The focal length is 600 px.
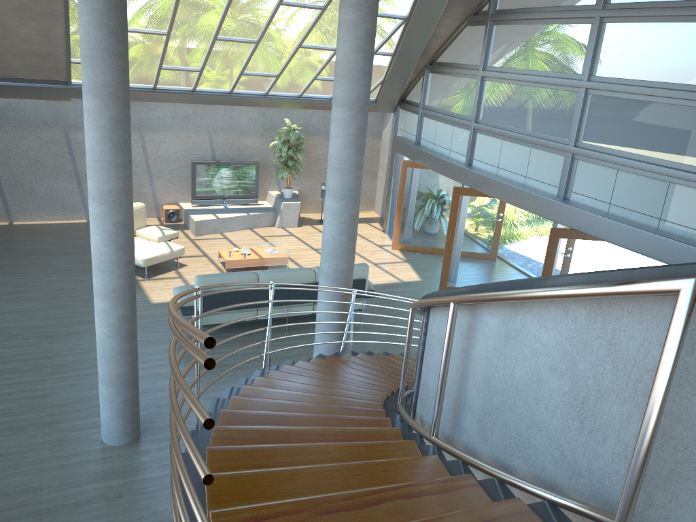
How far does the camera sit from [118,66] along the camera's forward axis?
198 inches

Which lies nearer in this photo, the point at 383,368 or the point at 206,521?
the point at 206,521

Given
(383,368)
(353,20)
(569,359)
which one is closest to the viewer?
(569,359)

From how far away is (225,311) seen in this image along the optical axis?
8.52m

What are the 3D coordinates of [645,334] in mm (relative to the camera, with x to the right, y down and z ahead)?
(861, 212, 1745)

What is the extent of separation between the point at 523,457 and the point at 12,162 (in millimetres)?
12963

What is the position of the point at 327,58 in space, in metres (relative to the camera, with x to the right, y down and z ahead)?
(-0.39, -3.90, 11.57)

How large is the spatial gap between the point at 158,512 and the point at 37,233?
28.8 ft

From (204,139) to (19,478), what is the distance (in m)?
9.59

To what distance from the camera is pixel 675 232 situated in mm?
7196

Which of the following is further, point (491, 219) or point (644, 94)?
point (491, 219)

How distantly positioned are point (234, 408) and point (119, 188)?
8.71 feet

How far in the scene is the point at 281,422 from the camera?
10.9 feet

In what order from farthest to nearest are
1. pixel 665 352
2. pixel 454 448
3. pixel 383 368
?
pixel 383 368, pixel 454 448, pixel 665 352

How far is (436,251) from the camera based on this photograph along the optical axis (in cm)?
1319

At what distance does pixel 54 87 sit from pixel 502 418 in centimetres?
1137

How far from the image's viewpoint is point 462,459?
2549 mm

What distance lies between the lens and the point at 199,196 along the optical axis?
13.9 m

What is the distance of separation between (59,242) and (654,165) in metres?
10.5

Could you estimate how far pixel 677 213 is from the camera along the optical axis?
7.14 meters

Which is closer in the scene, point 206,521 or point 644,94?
point 206,521

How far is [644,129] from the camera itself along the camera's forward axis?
7457mm

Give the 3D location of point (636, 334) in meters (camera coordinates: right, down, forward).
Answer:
(0.85, 0.22, 1.77)
